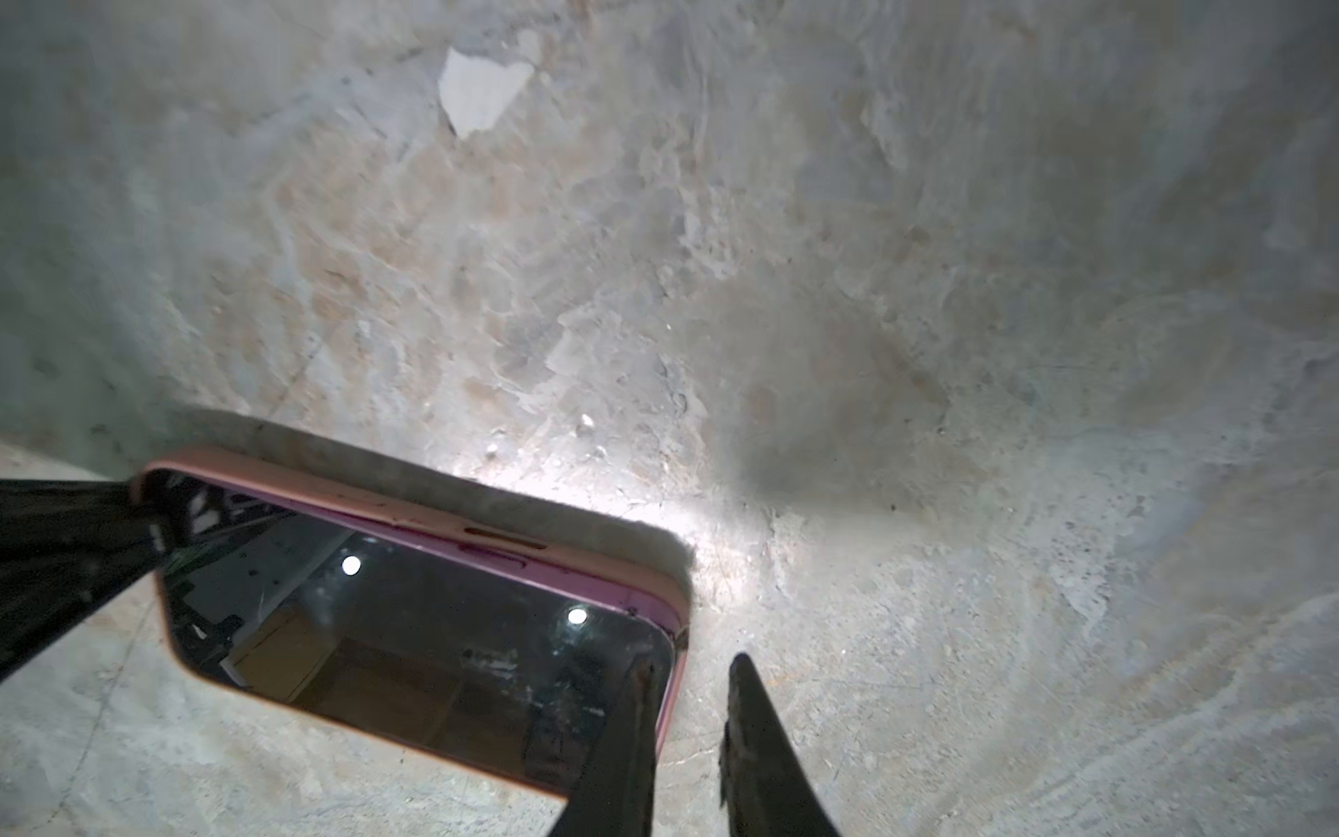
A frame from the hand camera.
In real life, the phone @ (453, 635) is about 14.3cm long.
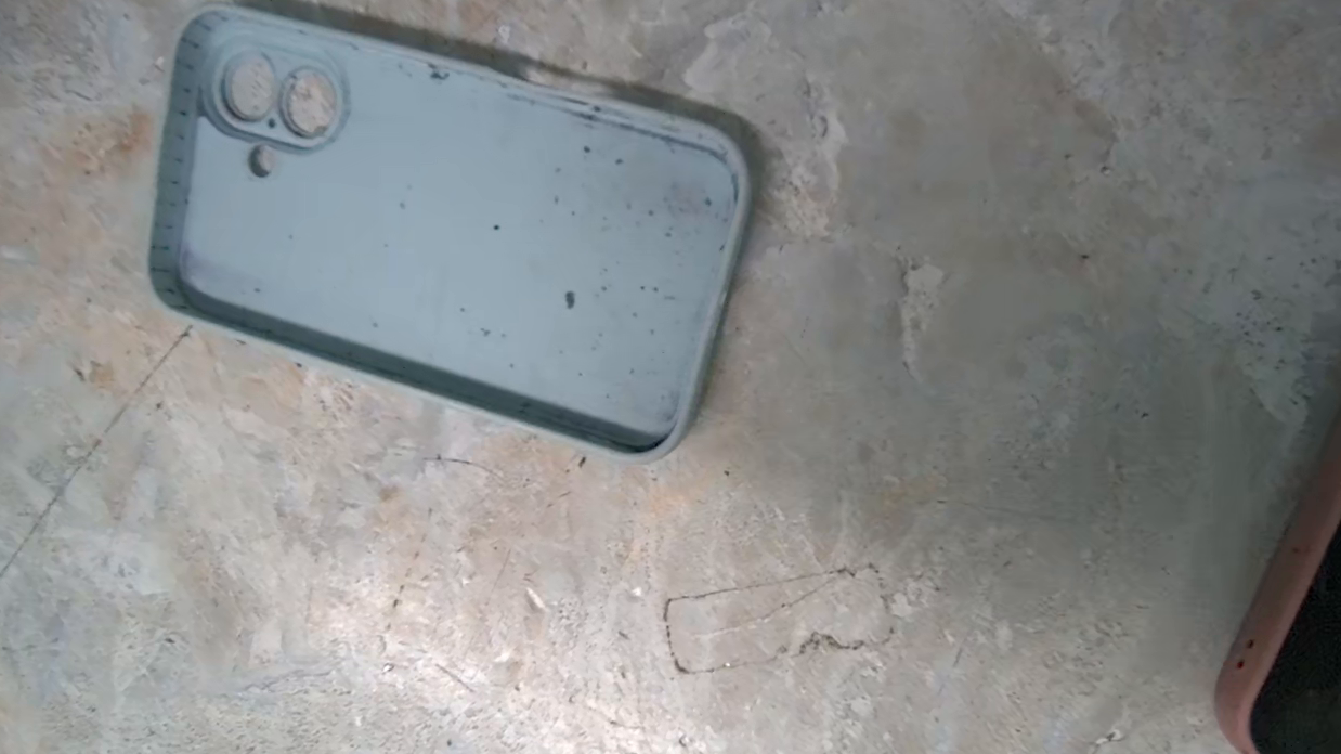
In real life, the pale grey phone case @ (482, 236) is about 15.4cm long.
